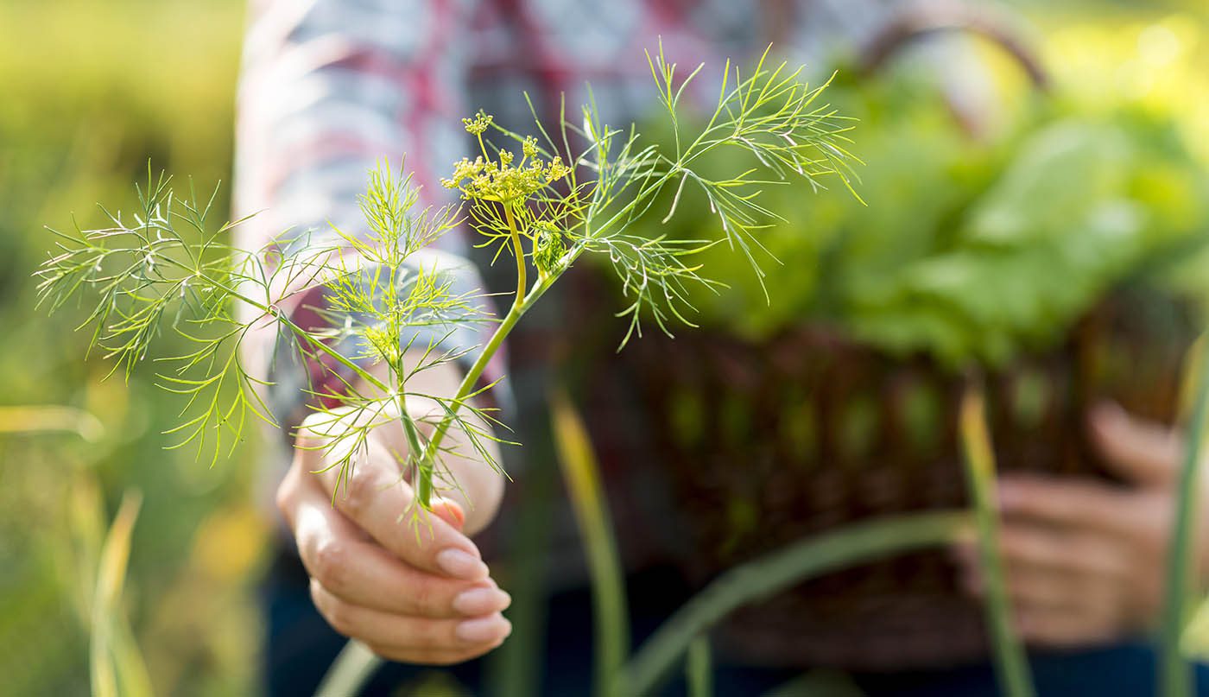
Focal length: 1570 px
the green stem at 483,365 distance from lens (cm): 57
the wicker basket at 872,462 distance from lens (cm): 112
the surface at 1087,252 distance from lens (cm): 111
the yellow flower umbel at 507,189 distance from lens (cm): 55
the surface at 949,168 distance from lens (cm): 116
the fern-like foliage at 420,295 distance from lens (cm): 63
